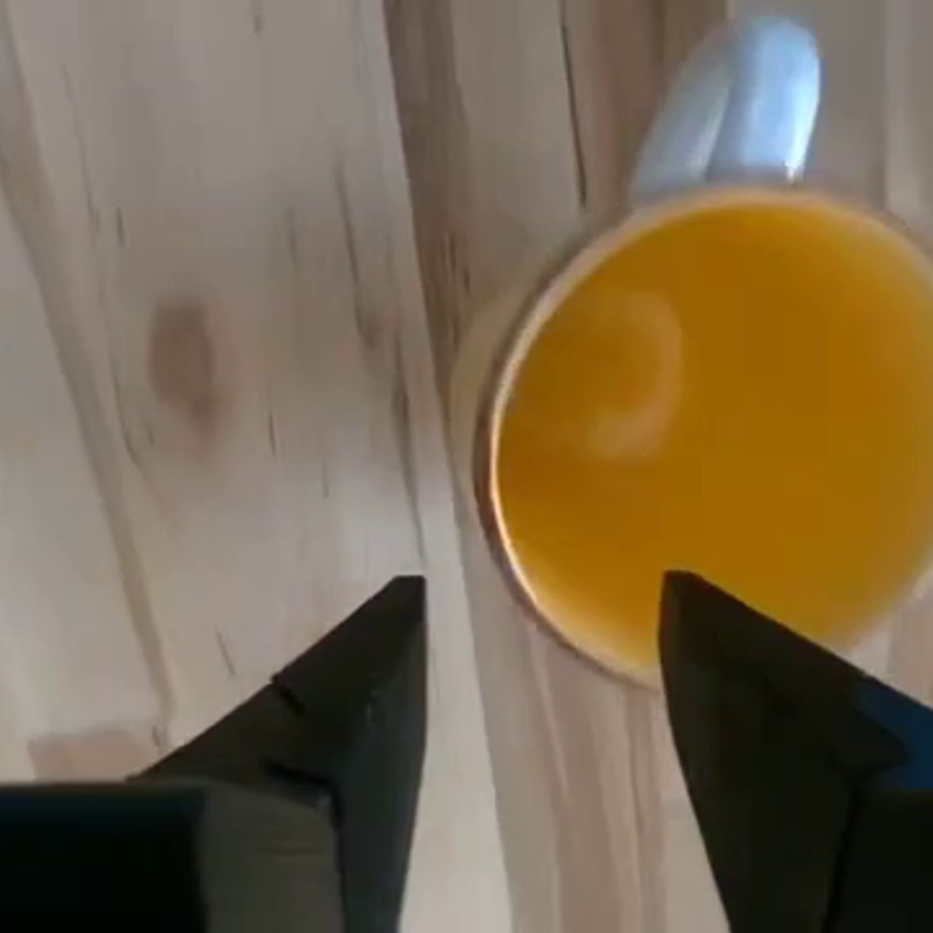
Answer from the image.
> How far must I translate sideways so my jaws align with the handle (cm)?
right: 3.4 centimeters
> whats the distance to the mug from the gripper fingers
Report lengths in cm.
11.5 centimeters
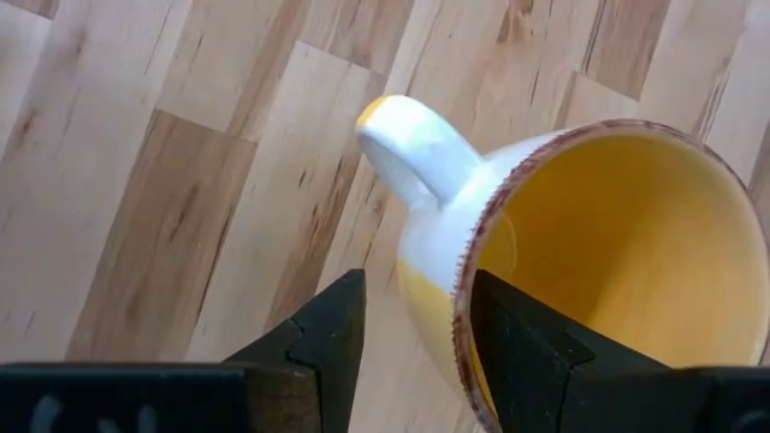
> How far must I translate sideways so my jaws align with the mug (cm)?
right: 5.8 centimeters
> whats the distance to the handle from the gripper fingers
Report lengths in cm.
3.7 centimeters
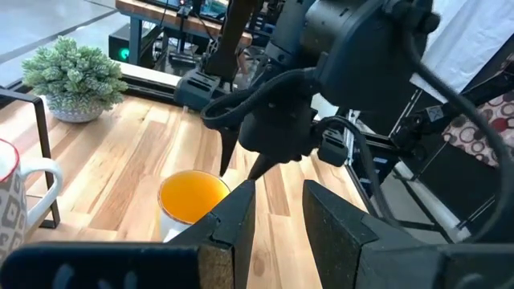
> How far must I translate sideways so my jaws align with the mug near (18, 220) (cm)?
left: 22.3 centimeters
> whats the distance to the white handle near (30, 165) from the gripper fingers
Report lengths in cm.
24.0 centimeters
